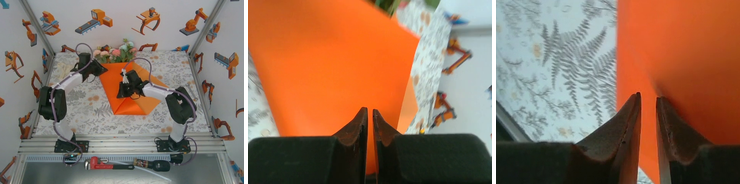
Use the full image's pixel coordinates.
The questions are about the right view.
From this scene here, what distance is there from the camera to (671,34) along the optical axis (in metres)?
0.178

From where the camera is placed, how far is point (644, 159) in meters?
0.233

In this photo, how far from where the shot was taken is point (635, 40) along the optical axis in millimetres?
201

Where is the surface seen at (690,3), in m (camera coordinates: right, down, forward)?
(0.046, -0.056, 0.162)

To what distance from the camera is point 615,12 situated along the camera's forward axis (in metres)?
0.215

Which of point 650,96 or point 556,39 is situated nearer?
point 650,96

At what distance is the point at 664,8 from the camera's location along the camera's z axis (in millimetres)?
176

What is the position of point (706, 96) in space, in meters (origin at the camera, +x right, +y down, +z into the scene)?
(0.059, 0.003, 0.172)

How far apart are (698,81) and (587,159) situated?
142 millimetres

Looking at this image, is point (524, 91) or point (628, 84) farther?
point (524, 91)

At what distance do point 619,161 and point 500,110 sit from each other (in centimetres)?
38.7

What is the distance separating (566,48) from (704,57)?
0.150 m

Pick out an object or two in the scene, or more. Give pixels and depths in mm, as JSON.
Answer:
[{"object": "floral tablecloth", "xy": [568, 6], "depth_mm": 249}, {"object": "paper", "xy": [738, 6], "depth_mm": 143}]

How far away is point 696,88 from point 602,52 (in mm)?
97

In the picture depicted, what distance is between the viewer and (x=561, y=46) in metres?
0.274

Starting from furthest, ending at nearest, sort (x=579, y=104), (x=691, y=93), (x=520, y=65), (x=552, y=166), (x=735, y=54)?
(x=520, y=65) → (x=579, y=104) → (x=691, y=93) → (x=735, y=54) → (x=552, y=166)

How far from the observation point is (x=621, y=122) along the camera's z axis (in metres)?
0.105

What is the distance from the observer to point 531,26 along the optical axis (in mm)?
298
